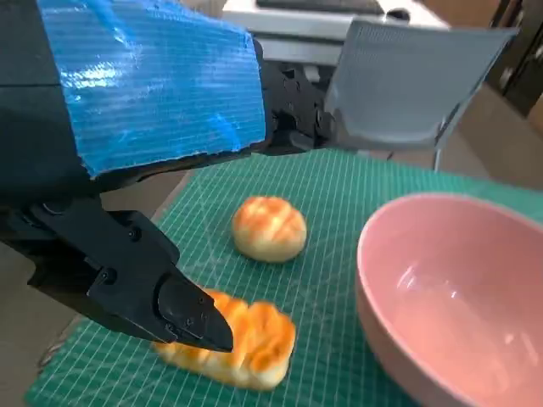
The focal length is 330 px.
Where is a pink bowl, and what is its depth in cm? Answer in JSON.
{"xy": [454, 292], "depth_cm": 32.0}
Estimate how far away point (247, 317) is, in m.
0.25
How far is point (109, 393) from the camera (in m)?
0.24
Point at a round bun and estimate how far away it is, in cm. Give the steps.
Position in the image: (269, 227)
Endpoints: (231, 229), (306, 229)
Apparent size = 306 - 231 = 75 px
Actual size ≈ 7.7 cm
Distance from the camera = focal length × actual size / apparent size = 330 × 7.7 / 75 = 33.9 cm
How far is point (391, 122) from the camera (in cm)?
98.4
